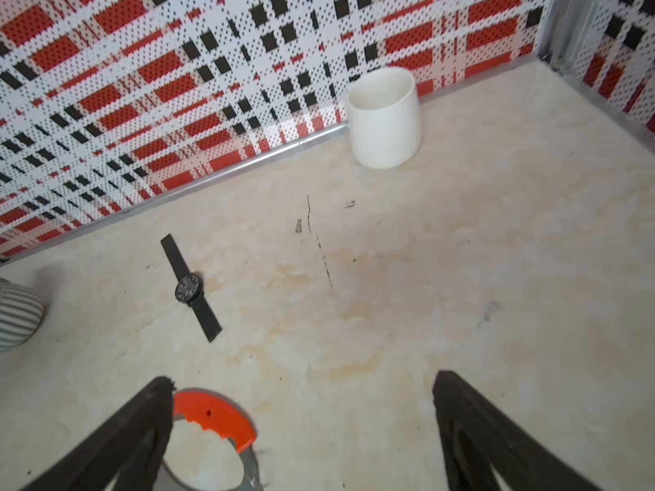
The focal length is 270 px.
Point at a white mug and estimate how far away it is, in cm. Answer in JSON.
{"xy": [369, 97], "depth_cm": 36.4}
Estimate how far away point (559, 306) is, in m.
0.240
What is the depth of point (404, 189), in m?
0.357
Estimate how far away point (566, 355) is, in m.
0.222
